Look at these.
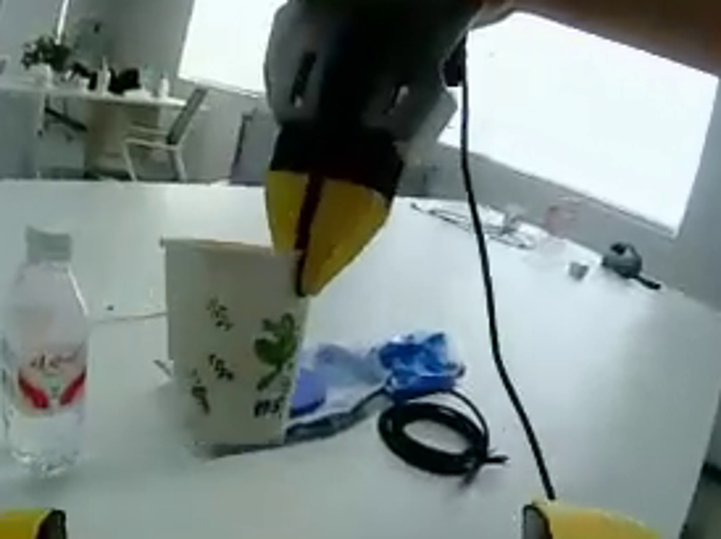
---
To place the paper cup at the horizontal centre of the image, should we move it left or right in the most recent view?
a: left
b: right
b
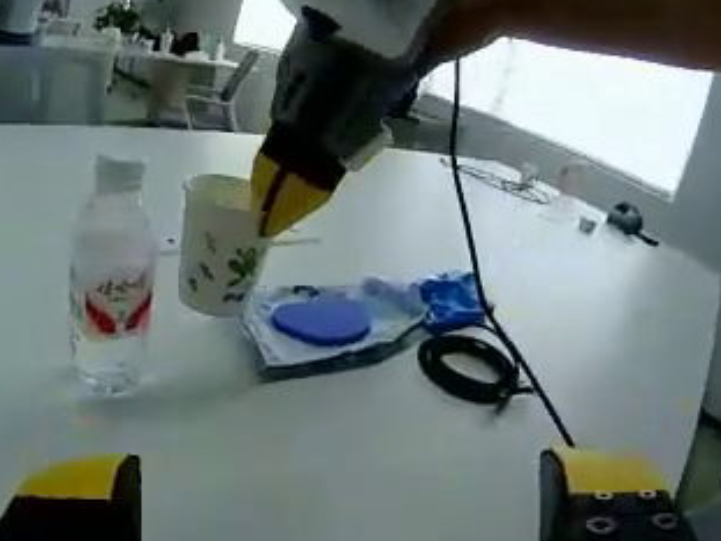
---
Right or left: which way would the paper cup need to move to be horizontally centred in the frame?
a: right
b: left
a
